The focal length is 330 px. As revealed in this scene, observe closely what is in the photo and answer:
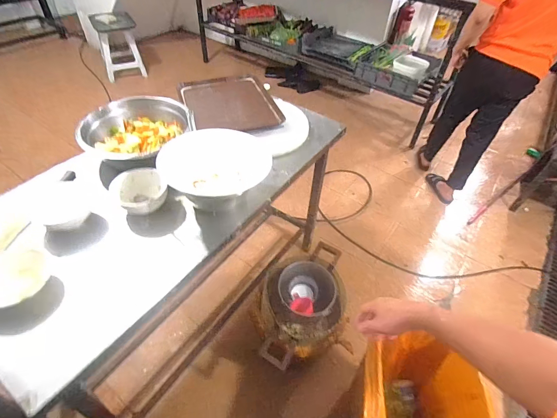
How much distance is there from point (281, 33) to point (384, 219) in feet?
5.62

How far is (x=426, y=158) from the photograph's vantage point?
87.22 inches

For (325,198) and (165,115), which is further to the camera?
(325,198)

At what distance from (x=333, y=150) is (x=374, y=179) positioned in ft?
1.22

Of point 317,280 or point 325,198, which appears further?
point 325,198

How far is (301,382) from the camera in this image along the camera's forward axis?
4.349ft

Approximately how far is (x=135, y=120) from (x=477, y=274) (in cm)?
178.6

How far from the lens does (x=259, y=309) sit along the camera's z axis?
1206 millimetres

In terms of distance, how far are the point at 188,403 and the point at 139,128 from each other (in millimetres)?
1019

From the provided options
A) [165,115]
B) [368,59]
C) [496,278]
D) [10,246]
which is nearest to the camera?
[10,246]

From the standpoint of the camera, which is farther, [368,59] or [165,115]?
[368,59]

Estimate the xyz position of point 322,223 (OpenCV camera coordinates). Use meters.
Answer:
(0.255, 0.084, 1.908)

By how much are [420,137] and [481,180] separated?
50.8 cm

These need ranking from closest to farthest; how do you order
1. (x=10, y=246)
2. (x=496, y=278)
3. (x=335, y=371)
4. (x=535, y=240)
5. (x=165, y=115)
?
(x=10, y=246)
(x=165, y=115)
(x=335, y=371)
(x=496, y=278)
(x=535, y=240)

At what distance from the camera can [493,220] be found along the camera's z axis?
6.521 ft

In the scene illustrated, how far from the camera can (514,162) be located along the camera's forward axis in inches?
93.68

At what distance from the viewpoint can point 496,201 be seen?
2.08 m

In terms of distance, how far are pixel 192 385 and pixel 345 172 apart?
153.1cm

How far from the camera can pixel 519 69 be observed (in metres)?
1.55

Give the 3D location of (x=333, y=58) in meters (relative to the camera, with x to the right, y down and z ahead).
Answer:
(0.421, -1.149, 2.511)

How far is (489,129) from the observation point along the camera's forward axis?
181.3 centimetres

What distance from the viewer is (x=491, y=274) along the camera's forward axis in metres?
1.69

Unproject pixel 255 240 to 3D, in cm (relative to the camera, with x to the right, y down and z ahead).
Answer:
(-12.3, 16.8, 176.1)
